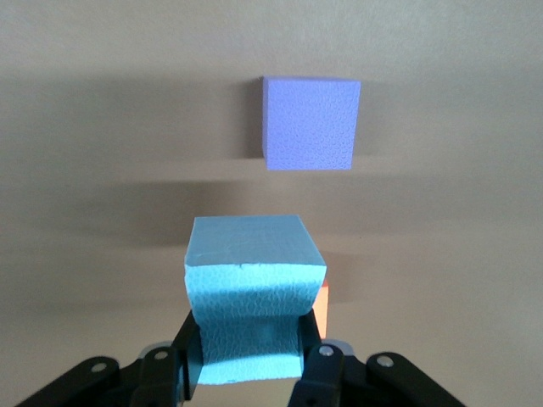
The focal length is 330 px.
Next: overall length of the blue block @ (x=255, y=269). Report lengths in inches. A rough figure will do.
3
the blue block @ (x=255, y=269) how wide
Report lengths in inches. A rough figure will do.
2
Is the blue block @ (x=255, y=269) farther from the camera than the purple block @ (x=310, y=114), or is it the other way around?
purple block
